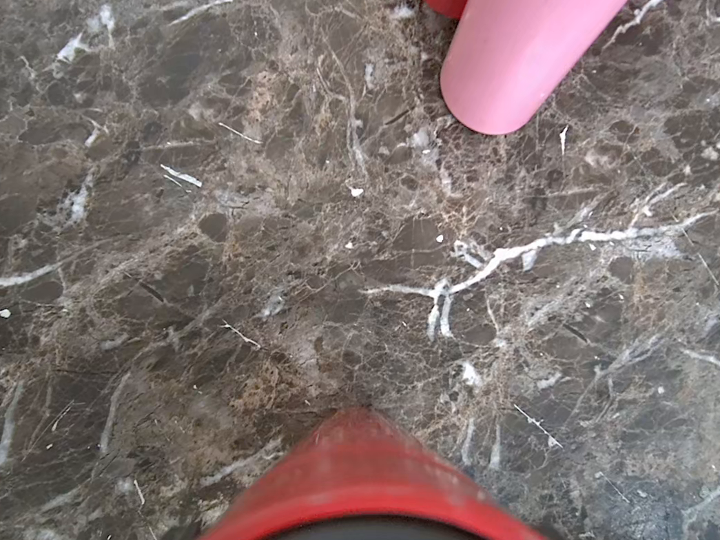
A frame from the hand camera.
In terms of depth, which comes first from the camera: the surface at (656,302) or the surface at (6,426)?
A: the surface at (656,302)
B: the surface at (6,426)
B: the surface at (6,426)

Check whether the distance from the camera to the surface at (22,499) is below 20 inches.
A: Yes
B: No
A: Yes

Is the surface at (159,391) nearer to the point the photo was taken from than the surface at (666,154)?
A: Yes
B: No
A: Yes

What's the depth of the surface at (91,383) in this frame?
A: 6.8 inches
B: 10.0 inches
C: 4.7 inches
B: 10.0 inches

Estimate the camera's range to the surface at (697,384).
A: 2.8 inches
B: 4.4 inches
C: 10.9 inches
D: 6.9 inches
C: 10.9 inches

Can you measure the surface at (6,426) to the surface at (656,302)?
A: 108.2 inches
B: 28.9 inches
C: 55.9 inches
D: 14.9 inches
D: 14.9 inches

